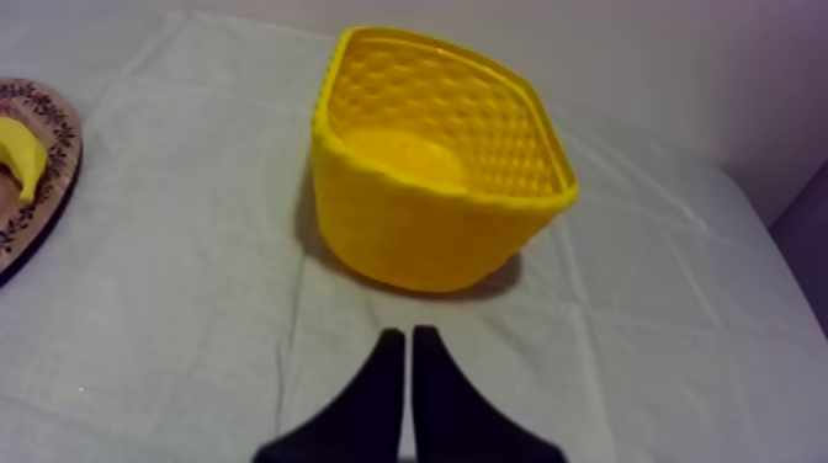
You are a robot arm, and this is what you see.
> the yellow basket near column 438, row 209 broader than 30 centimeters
No.
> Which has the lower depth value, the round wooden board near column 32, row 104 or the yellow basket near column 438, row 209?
yellow basket
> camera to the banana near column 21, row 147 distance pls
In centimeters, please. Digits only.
26.6
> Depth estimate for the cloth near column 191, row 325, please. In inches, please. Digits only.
10.6
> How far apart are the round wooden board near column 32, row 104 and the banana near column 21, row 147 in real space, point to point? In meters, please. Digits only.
0.099
